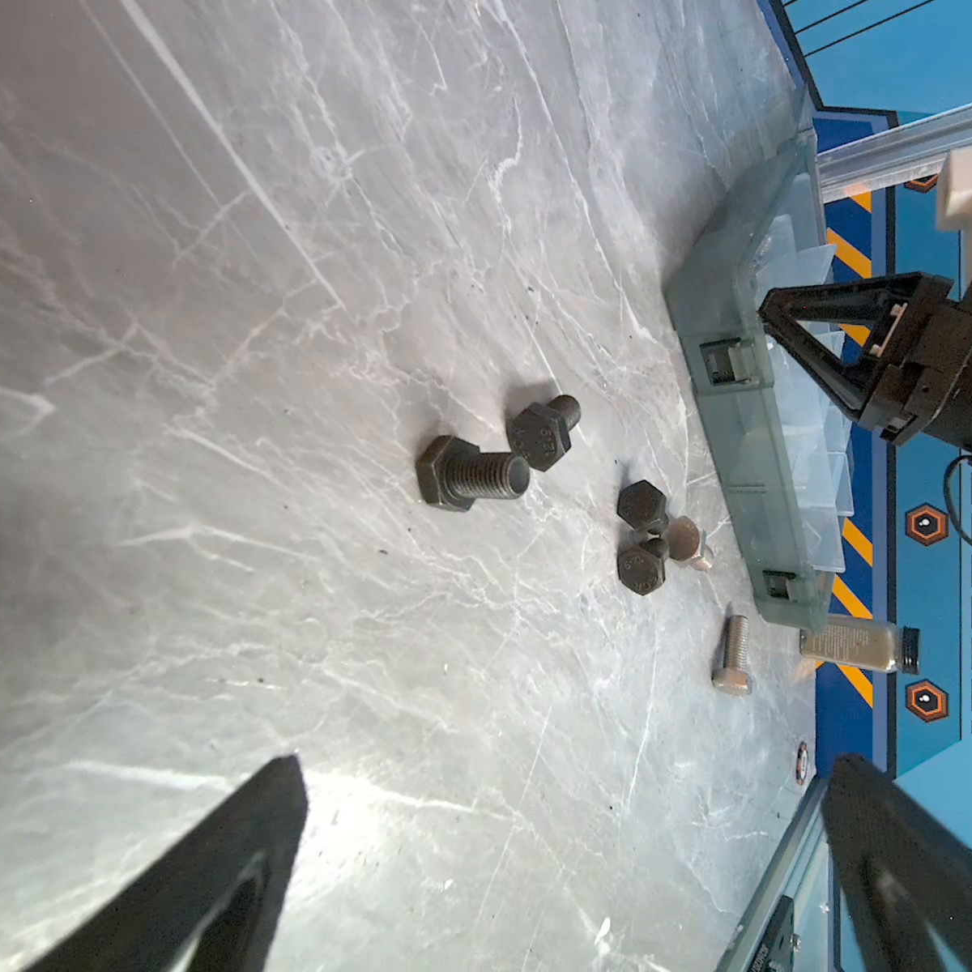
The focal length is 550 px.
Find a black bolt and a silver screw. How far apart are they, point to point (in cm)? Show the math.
Black bolt: at (460, 474), depth ≈ 17.1 cm
Silver screw: at (730, 679), depth ≈ 37.0 cm
Offset in the image plane ≈ 19.4 cm
Depth offset = 37.0 − 17.1 = 19.9 cm
Distance = √(offset in the image plane² + depth offset²) = √(19.4² + 19.9²) = 27.8 cm
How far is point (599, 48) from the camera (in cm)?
26.2
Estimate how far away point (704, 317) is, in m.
0.312
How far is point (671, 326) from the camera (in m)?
0.324
